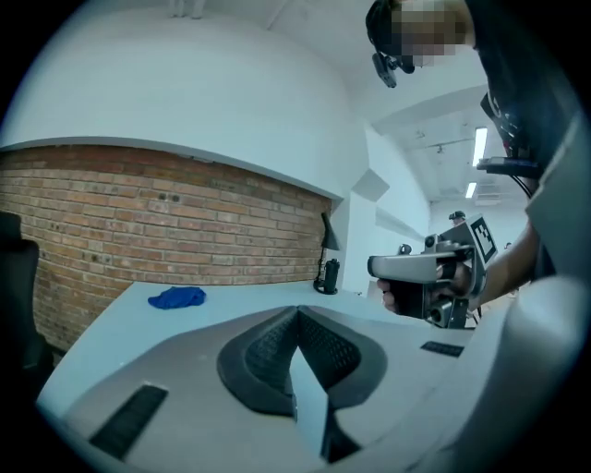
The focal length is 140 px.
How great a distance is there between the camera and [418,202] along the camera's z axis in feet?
8.528

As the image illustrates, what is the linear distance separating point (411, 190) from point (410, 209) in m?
0.433

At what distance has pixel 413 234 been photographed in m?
2.619

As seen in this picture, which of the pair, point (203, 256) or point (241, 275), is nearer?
point (203, 256)

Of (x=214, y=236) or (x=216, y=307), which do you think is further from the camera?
(x=214, y=236)

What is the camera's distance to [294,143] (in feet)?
2.445

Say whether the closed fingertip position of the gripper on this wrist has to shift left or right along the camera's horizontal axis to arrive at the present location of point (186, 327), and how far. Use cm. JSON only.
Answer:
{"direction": "left", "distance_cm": 34.1}

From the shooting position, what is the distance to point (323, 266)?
111.3 cm

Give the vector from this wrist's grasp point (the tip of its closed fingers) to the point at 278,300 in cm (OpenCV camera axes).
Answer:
(-8.6, 26.7, 52.1)

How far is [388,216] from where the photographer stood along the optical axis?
5.386ft

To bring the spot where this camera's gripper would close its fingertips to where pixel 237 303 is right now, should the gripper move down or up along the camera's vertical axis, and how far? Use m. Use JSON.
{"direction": "down", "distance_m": 0.247}

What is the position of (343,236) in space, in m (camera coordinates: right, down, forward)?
(0.367, 0.019, 1.001)

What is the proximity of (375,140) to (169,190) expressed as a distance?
1.448 meters

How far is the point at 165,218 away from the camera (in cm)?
53.1

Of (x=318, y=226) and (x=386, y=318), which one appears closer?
(x=386, y=318)

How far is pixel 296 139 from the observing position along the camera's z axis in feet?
2.470

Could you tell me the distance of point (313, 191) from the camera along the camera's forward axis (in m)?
0.948

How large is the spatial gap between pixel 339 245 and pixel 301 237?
273 mm

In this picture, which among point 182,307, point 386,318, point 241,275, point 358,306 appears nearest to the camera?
point 182,307

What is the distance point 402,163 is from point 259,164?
2.675 m

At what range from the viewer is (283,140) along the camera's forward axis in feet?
2.313

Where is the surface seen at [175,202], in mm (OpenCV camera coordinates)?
(-581, -155, 553)

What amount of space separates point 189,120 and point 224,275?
80.3cm

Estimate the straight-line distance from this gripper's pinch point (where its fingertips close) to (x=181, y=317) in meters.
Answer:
0.512

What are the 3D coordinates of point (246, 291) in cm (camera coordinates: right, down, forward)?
(-25.4, 30.0, 68.0)

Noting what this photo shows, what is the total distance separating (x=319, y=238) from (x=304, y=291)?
0.440 m

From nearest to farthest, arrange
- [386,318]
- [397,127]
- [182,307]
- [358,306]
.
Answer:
1. [182,307]
2. [386,318]
3. [358,306]
4. [397,127]
